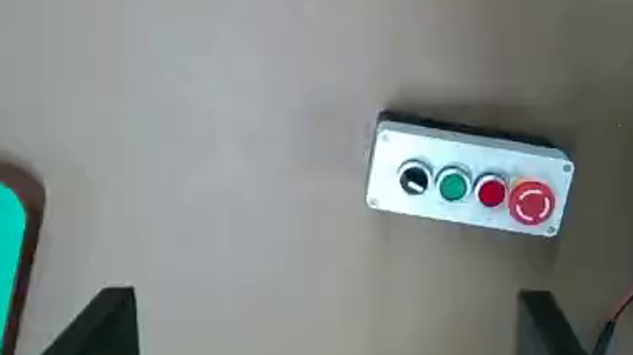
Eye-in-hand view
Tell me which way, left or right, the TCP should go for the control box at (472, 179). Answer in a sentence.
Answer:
With the gripper as reference, the control box at (472, 179) sits to the right.
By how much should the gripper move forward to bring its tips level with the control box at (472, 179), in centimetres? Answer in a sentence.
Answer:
Ignoring sideways offset, the control box at (472, 179) is ahead of the fingertips along the approach axis by 39.3 centimetres.
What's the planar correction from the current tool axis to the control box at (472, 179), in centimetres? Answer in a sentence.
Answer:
Aligning the claw with the control box at (472, 179) in gripper coordinates takes 9.2 centimetres right and 7.5 centimetres down.
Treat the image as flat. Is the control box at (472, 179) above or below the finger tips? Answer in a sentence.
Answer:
The control box at (472, 179) appears above the finger tips in the image.
